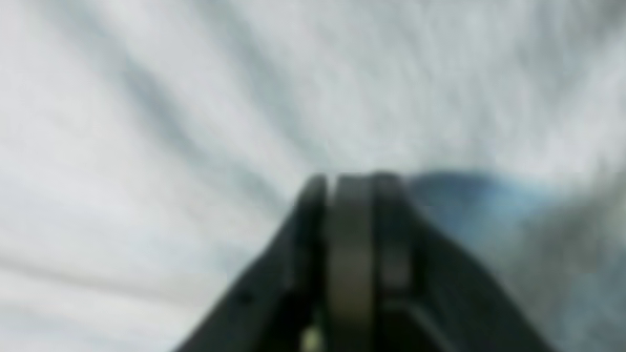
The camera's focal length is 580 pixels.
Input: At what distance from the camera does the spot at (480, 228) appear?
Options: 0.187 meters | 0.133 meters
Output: 0.133 meters
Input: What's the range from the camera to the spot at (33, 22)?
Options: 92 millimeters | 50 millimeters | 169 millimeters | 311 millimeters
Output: 169 millimeters
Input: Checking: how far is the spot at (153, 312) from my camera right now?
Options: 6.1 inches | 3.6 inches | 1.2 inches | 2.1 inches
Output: 6.1 inches
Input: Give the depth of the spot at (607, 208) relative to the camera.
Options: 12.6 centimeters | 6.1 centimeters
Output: 12.6 centimeters
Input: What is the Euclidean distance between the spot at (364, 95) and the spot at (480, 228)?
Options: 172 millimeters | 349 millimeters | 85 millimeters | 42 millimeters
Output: 42 millimeters
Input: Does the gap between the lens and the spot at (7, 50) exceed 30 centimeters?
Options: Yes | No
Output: No
